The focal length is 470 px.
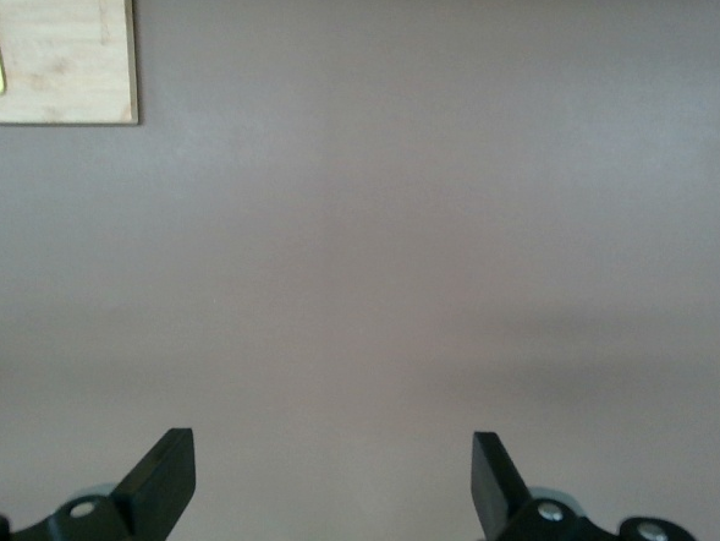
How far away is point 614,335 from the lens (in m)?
0.605

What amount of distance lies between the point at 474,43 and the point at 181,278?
46.3 centimetres

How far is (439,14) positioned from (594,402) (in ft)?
1.735

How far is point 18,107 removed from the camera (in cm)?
57.0

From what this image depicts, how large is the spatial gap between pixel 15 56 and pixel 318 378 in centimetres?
53.0

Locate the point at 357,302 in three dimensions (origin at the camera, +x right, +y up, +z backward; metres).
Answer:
(-0.003, -0.041, -0.608)

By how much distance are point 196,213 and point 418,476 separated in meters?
0.456

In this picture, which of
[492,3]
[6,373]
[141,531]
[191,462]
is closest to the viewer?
[141,531]

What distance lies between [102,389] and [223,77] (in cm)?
43.6

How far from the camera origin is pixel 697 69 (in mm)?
551

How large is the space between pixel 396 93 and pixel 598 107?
0.803 ft

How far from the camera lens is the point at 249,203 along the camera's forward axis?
592 millimetres

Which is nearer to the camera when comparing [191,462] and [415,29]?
[191,462]

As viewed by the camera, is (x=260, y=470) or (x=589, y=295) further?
(x=260, y=470)

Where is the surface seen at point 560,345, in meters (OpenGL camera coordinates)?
(0.261, -0.098, -0.609)

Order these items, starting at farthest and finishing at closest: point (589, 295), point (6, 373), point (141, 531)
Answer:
point (6, 373)
point (589, 295)
point (141, 531)

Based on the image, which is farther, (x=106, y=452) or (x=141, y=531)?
(x=106, y=452)

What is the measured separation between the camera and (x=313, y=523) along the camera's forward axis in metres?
0.659

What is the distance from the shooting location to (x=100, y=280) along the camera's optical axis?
2.011ft

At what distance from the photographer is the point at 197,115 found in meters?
0.577

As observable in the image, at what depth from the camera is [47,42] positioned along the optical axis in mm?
554

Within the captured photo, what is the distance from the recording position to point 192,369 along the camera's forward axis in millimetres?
628

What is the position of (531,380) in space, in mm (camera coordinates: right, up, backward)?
(226, -144, -617)
